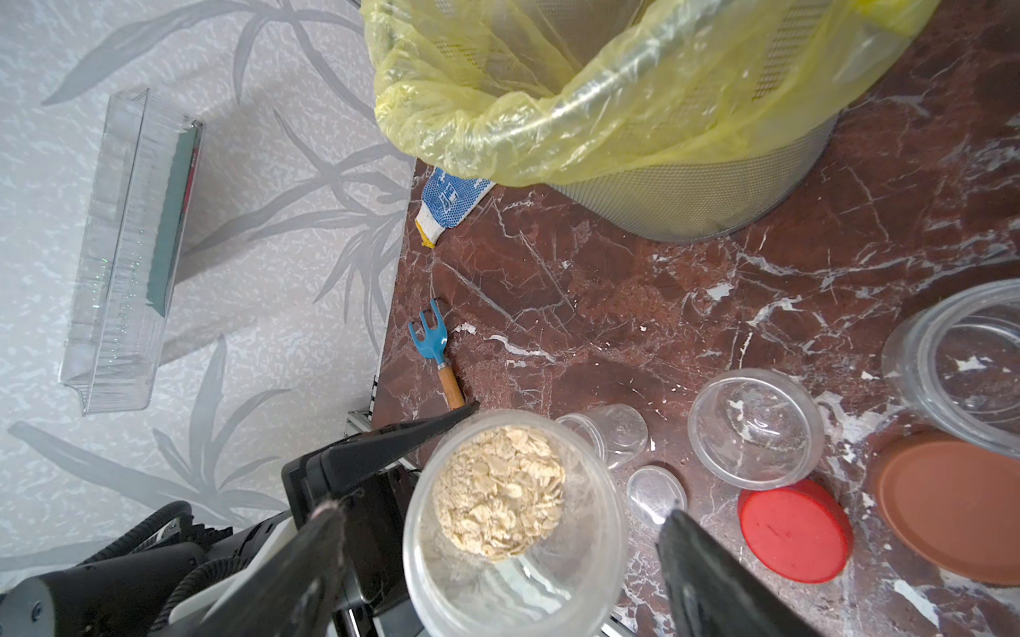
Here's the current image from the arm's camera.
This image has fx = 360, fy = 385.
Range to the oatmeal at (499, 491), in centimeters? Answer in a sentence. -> From where the picture was taken, the oatmeal at (499, 491) is about 15.5 centimeters away.
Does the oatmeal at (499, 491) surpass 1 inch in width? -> Yes.
